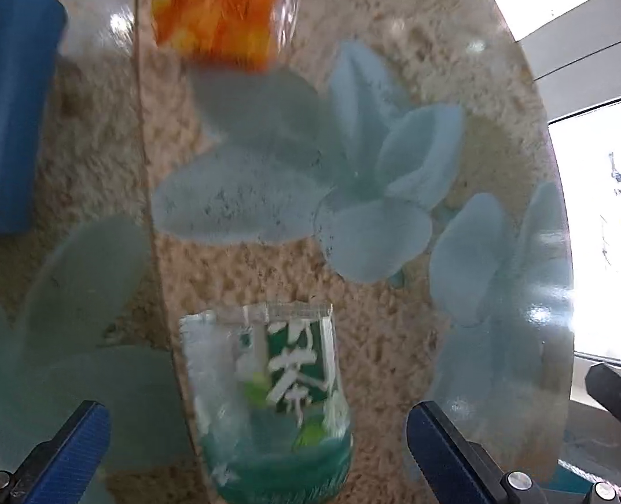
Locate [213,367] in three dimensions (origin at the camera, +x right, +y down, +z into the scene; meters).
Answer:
(-0.033, 0.039, 0.114)

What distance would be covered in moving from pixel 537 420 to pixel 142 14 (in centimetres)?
42.0

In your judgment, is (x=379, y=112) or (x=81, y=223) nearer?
(x=81, y=223)

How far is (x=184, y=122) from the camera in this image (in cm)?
16.6

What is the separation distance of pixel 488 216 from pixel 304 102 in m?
0.14

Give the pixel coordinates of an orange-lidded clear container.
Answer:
(226, 5)

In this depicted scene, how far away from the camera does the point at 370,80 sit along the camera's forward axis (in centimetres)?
20.2

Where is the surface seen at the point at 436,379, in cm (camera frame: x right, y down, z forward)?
(8.2, 7.7, 20.4)

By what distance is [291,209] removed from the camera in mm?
180

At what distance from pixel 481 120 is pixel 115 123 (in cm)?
24.0

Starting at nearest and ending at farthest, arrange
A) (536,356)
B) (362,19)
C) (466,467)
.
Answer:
(466,467) < (362,19) < (536,356)

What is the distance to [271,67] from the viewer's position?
0.18m

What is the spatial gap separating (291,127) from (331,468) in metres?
0.16

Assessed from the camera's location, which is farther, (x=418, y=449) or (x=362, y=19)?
(x=362, y=19)

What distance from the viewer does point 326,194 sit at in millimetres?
187

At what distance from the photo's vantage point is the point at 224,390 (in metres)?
0.11

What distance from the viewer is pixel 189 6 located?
0.395ft

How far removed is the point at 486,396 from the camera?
0.22 meters
